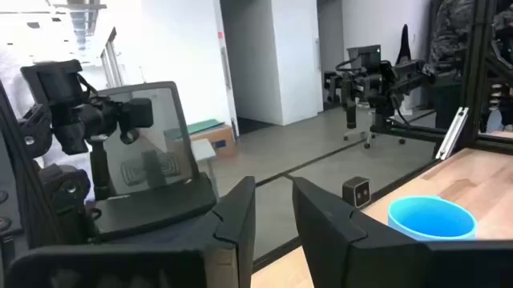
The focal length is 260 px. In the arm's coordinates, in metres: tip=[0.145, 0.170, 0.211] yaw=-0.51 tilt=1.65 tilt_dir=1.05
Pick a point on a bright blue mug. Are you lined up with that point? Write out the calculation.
Bright blue mug: pixel (432, 218)
Spot straight below the gripper: below the image
Gap right in the image ≈ 0.196 m
Gap up in the image ≈ 0.189 m
Image right, in the arm's axes = (cos(yaw), sin(yaw)) = (cos(-0.51), sin(-0.51)) = (0.873, -0.488)
Image up, in the arm's axes = (-sin(yaw), cos(yaw)) = (0.488, 0.873)
Move = gap right * image right + gap up * image up = 0.196 * (0.873, -0.488) + 0.189 * (0.488, 0.873) = (0.263, 0.069) m
Goal = tip + move = (0.145, 0.170) + (0.263, 0.069) = (0.408, 0.239) m
Distance to move = sqrt(0.263^2 + 0.069^2) = 0.272 m
Lined up (within 0.02 m)? 0.272 >= 0.02, so no
